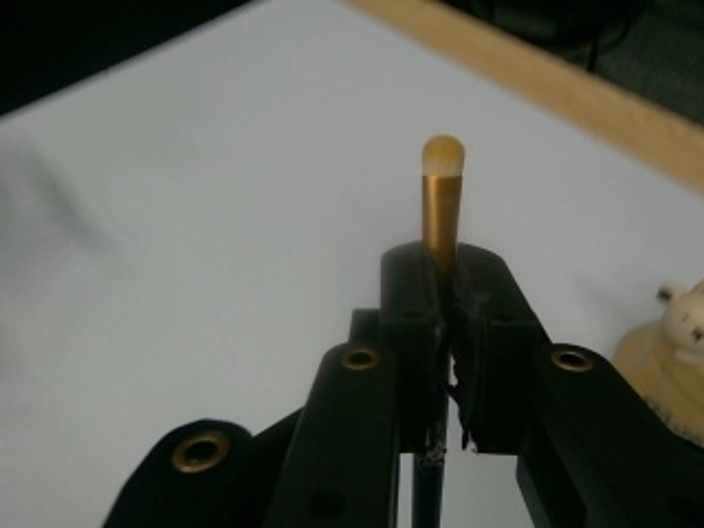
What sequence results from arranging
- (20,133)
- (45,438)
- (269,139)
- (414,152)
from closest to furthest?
(45,438)
(414,152)
(269,139)
(20,133)

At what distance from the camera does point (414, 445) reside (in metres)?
0.082

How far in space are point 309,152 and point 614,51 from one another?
1.499m

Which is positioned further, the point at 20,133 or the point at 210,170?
the point at 20,133

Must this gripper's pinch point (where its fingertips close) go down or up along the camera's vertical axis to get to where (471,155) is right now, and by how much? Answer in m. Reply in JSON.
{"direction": "up", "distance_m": 0.095}

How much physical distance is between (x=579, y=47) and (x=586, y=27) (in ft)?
0.207

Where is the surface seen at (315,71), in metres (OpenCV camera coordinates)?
(-0.034, -0.187, 0.469)

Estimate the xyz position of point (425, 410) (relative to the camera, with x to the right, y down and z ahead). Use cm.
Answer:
(1.2, 2.4, 7.8)

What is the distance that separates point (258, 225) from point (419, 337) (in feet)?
0.995

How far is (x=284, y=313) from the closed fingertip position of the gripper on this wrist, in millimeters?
219

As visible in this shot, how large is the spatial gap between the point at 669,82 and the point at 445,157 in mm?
1667

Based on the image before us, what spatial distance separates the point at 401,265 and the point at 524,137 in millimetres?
344

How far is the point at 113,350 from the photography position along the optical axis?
0.318m

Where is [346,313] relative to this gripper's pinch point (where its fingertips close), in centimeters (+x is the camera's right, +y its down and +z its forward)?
(-2.1, 2.6, 20.2)

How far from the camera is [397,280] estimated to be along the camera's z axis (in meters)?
0.086

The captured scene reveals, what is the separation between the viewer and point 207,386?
0.296 m

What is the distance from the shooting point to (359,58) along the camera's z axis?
47.5cm

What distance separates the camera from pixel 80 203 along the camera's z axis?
1.306 ft

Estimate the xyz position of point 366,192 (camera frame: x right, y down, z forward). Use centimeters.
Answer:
(1.2, -5.6, 37.3)

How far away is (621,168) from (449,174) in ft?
1.127

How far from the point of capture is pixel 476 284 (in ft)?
0.272

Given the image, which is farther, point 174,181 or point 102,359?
point 174,181

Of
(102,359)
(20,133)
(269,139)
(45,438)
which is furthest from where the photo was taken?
(20,133)

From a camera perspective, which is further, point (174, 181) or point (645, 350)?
point (174, 181)

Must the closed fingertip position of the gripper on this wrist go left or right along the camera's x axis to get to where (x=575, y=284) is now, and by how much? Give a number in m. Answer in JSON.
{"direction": "right", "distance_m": 0.130}

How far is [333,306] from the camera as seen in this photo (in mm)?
318

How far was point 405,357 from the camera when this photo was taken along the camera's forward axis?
0.076 metres
